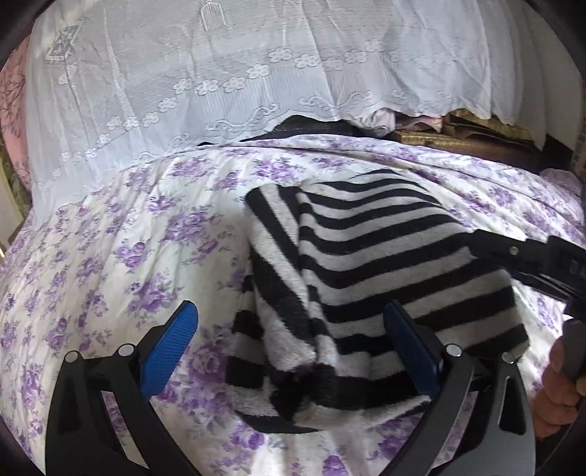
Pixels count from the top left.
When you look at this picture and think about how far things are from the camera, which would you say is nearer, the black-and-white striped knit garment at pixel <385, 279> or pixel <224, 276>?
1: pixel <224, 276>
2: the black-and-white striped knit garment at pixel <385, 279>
2
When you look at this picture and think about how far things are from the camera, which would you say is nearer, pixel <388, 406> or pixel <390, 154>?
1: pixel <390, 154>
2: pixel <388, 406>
2
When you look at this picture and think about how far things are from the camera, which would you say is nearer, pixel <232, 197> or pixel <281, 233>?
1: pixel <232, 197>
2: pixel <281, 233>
2
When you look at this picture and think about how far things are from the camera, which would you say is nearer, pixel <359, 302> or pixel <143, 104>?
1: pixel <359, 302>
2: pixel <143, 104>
1
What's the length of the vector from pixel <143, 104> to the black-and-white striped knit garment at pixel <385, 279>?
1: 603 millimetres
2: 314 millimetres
1
